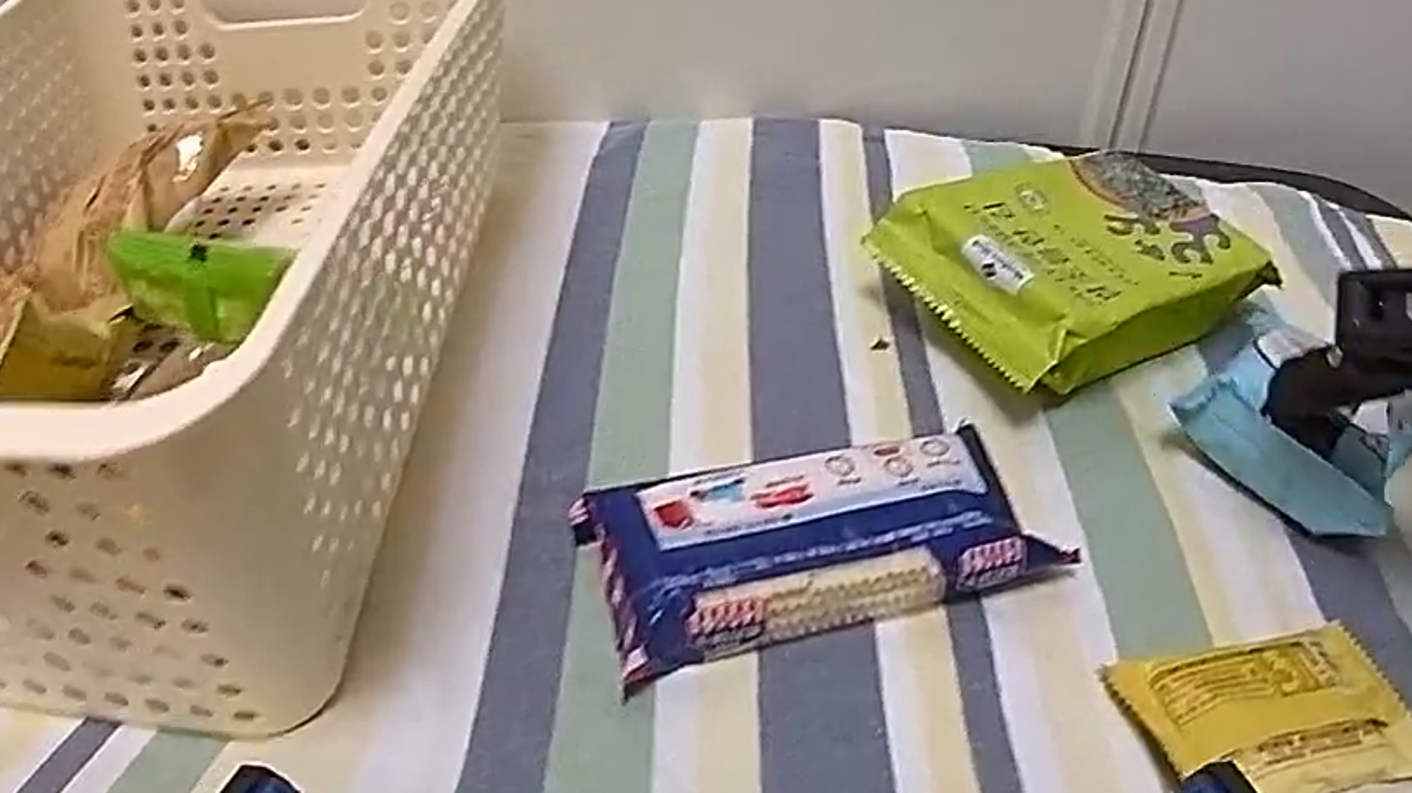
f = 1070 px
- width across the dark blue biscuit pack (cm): 5
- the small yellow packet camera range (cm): 23
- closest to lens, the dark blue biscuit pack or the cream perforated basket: cream perforated basket
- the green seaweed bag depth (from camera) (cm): 33
